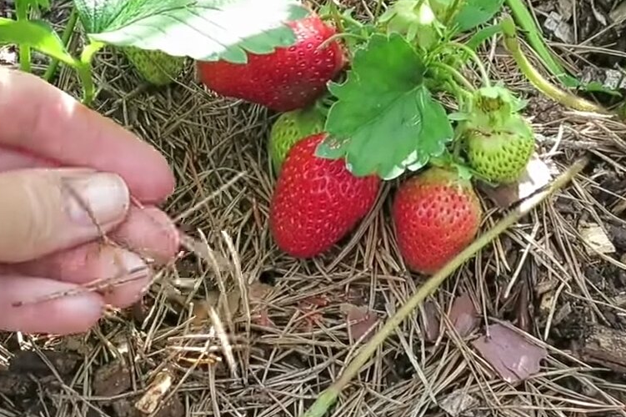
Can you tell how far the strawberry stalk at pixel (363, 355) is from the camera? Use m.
That's 0.421 metres.

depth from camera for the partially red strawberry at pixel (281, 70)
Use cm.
Close to 41.5 centimetres.

